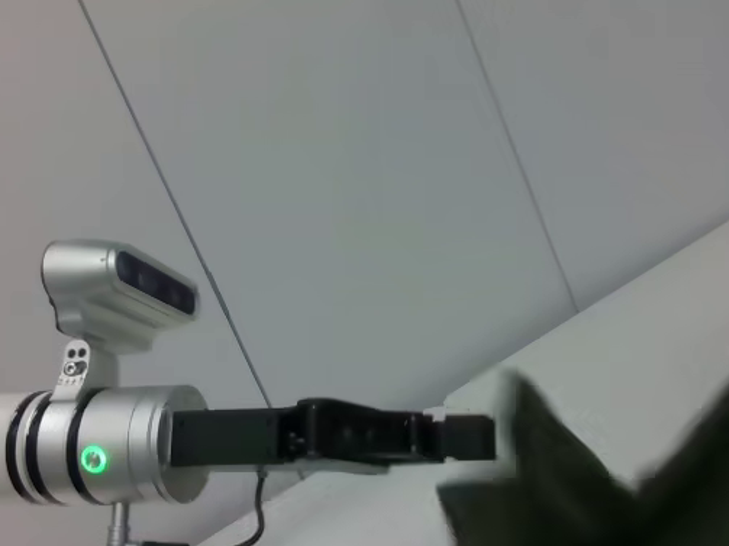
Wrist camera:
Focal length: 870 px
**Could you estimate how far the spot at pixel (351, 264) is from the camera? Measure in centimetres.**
~92.3 cm.

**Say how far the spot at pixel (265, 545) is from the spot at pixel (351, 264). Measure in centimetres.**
~30.8 cm.

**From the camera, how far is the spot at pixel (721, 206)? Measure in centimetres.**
~114.7 cm.

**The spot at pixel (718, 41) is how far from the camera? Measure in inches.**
~44.8 in.

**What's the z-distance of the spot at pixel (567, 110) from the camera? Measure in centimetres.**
~104.2 cm.

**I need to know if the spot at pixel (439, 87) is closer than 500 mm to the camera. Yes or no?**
No.

